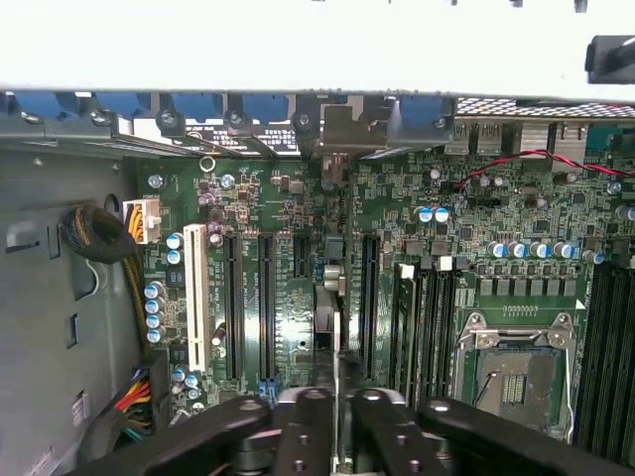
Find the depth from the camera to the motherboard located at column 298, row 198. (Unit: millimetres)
227 mm
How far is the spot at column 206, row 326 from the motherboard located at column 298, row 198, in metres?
0.093 m
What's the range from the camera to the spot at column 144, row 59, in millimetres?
74 mm
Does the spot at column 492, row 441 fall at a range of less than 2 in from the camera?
No
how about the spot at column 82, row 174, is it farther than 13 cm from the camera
Yes
